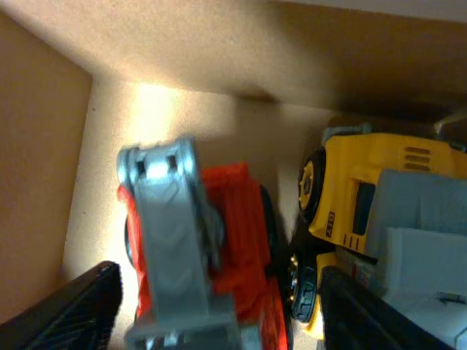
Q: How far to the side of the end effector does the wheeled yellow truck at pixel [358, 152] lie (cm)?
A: right: 4.7 cm
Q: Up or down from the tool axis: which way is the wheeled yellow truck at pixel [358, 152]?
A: up
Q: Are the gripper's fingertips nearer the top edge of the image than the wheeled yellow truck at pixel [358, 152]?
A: no
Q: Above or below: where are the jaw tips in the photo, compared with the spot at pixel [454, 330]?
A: above
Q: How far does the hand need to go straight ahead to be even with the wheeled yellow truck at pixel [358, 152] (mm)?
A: about 26 mm
